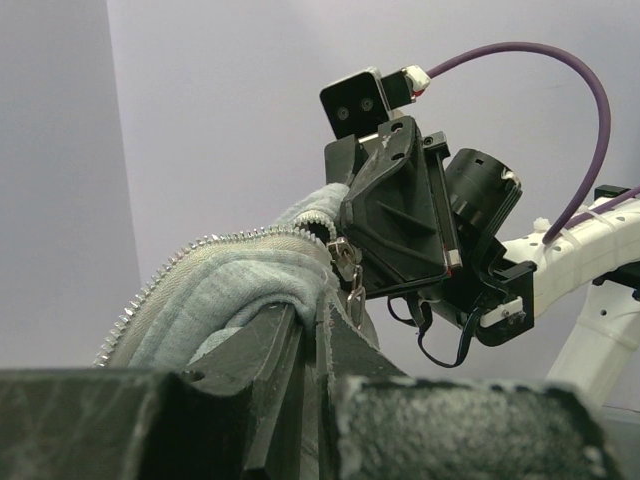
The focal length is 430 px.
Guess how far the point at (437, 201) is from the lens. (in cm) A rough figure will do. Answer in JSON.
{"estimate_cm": 26}
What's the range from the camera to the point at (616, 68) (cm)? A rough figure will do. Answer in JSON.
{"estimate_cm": 70}
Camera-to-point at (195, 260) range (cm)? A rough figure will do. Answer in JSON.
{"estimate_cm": 13}
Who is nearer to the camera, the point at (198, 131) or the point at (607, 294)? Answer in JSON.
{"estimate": "point at (607, 294)"}
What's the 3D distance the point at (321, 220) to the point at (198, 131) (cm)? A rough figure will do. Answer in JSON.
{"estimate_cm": 77}
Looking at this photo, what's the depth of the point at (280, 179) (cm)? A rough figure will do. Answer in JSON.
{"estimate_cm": 85}
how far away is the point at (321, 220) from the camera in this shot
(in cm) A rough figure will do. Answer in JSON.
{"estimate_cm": 17}
